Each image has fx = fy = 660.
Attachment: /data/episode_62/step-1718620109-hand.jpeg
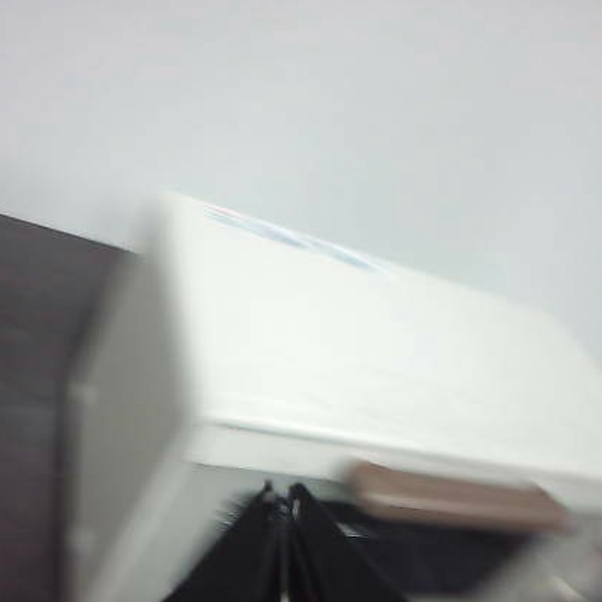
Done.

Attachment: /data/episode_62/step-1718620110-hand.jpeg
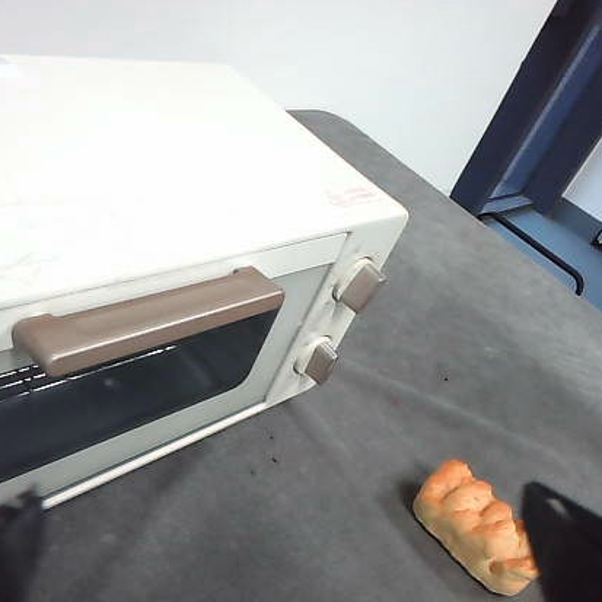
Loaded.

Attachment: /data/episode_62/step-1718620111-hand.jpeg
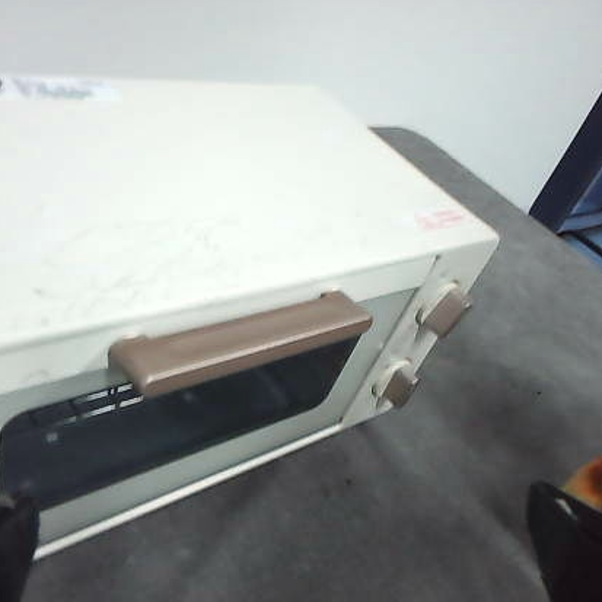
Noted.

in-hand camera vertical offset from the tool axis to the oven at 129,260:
0.5 cm up
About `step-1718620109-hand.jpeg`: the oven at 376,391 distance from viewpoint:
33.5 cm
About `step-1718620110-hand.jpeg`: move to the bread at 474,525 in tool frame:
13.9 cm to the right; 22.6 cm down; 31.0 cm forward
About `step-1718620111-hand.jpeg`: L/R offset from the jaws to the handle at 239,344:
2.1 cm to the left
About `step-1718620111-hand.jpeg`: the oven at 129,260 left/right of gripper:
left
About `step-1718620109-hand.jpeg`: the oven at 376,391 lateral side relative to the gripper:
right
